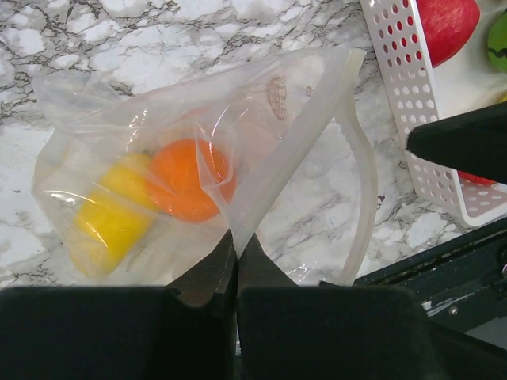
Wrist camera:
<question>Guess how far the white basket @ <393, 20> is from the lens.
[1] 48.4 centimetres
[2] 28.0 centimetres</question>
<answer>[2]</answer>
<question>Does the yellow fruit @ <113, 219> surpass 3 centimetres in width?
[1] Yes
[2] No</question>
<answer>[1]</answer>
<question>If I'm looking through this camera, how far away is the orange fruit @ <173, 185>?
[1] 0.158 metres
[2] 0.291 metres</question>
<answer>[2]</answer>
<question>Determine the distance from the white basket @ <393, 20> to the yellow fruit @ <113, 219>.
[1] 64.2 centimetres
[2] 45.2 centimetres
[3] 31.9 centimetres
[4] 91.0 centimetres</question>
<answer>[3]</answer>
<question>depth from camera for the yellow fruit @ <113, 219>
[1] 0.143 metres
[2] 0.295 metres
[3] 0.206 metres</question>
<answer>[2]</answer>
